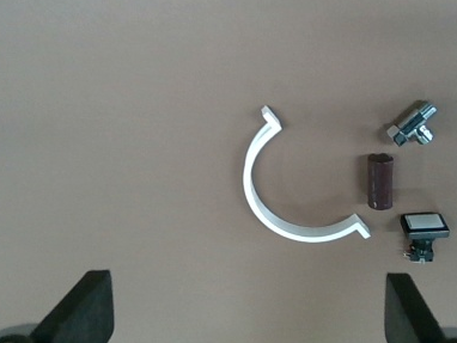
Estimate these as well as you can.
Q1. How far in front of the tool tip does the brown cylinder sit along the tool axis, ignoring sideways offset?
[a] 518 millimeters [b] 364 millimeters
A1. b

Q2. How far in front of the tool tip does the white curved clamp sit along the tool axis, ignoring sideways offset?
[a] 756 millimeters [b] 390 millimeters
A2. b

Q3. For alignment with the white curved clamp, what lateral step should the arm take?
[a] right 87 millimeters [b] left 87 millimeters
A3. a

Q4. am i left of the brown cylinder
[a] Yes [b] No
A4. a

